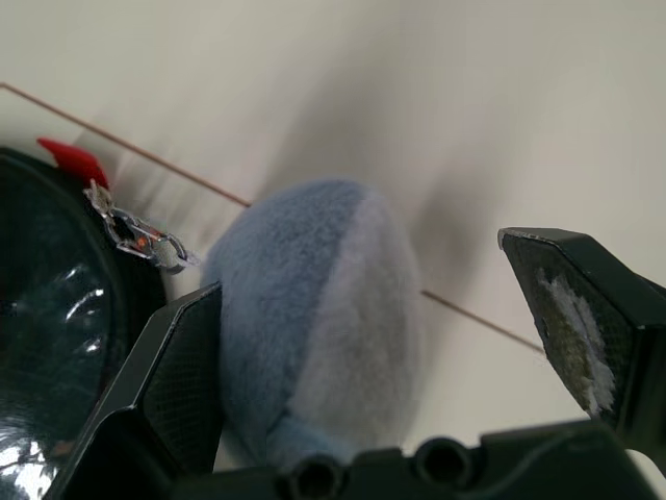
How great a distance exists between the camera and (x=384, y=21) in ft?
0.67

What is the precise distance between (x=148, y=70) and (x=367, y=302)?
0.16m

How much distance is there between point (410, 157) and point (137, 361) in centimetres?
14.7

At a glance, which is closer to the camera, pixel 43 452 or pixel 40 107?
pixel 43 452

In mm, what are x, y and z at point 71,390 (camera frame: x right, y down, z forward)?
(-85, 47, 135)

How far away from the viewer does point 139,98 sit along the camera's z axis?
17.8 centimetres

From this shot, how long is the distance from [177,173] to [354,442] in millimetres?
133

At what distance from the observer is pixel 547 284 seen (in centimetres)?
8.1

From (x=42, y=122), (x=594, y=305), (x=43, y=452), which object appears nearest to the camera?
(x=594, y=305)

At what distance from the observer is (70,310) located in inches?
5.52

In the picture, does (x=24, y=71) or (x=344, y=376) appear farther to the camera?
(x=24, y=71)

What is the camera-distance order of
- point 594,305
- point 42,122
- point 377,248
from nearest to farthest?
point 594,305 < point 377,248 < point 42,122

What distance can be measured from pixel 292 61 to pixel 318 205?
4.96 inches

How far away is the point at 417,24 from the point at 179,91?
4.79 inches

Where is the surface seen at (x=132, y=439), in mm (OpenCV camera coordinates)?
(-29, 28, 60)

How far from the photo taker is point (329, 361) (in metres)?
0.08

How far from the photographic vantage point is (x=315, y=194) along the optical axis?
9.6 centimetres

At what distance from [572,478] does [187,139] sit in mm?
173

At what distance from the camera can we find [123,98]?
6.99 inches

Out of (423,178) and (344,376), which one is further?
(423,178)

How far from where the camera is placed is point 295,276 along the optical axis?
8.3 cm

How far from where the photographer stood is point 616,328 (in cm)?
6.2

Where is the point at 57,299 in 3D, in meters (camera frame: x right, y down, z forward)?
(-0.094, 0.017, 0.141)
